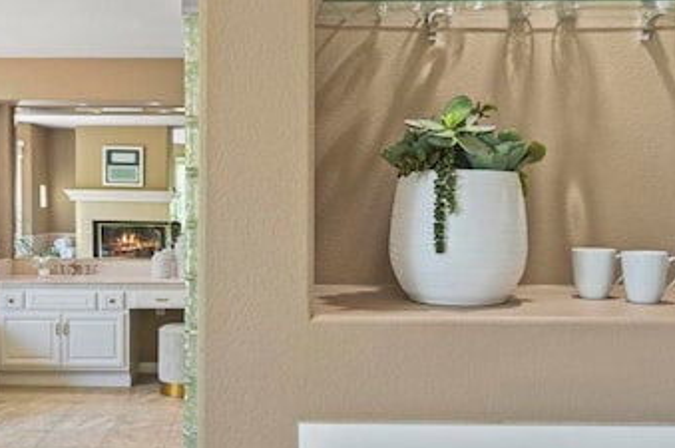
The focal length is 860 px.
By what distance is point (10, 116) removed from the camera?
710 centimetres

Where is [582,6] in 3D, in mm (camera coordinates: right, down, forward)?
(475, -423, 1739)

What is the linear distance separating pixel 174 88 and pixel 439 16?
5.06 m

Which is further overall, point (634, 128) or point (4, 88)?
point (4, 88)

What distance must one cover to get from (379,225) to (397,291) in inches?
5.9

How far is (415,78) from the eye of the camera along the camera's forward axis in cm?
179

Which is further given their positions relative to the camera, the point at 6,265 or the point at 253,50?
the point at 6,265

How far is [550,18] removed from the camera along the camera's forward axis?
1.80 meters

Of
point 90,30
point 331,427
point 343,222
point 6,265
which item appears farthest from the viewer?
point 6,265

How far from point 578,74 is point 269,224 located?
2.64ft

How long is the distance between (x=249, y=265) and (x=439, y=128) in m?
0.41

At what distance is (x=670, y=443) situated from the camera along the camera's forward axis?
1403 mm

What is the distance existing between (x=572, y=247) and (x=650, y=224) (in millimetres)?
165

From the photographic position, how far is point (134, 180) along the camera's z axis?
734cm

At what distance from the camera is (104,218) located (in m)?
7.25

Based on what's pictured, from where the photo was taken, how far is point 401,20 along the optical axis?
1.74 metres

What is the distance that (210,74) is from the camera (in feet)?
4.52

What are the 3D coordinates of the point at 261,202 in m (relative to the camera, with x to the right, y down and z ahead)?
(-0.12, -0.04, 1.39)

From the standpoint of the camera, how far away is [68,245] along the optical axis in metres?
7.16

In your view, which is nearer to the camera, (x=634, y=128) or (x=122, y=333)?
(x=634, y=128)

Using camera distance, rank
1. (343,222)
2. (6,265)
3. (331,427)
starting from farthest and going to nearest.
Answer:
(6,265) > (343,222) > (331,427)

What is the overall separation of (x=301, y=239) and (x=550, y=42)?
0.76 m

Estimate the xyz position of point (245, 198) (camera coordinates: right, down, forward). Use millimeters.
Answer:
(-149, -42, 1384)
